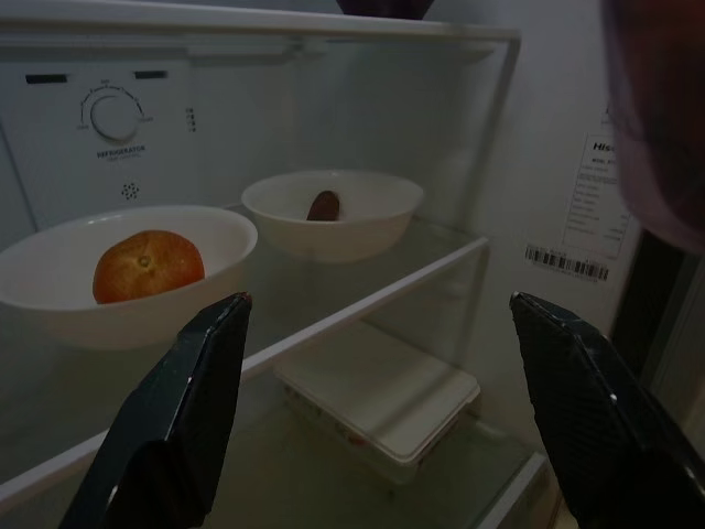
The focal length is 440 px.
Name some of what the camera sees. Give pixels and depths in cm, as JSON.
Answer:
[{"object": "flat white container", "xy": [377, 399], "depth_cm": 48.3}, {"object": "round orange fruit", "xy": [148, 265], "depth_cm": 27.0}]

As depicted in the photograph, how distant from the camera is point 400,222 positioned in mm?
362

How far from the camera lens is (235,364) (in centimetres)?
9.3

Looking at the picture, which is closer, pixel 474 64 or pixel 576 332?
pixel 576 332

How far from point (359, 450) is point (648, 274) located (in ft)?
1.037

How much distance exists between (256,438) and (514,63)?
18.58 inches

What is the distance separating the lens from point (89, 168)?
16.43 inches

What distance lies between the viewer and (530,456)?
47.1 centimetres

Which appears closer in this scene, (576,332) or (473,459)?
(576,332)

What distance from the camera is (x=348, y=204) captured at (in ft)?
1.489

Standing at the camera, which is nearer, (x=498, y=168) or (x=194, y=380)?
(x=194, y=380)

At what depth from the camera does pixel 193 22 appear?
0.563 feet

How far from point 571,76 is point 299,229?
9.61 inches

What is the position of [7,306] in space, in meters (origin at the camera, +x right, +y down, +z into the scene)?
(-0.187, 0.023, 0.235)

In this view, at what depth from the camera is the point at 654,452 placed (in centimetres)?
6.2

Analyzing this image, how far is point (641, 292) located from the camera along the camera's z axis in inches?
13.81

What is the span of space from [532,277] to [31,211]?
0.464 m

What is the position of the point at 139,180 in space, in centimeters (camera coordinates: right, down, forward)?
(-22.1, -8.7, 45.3)
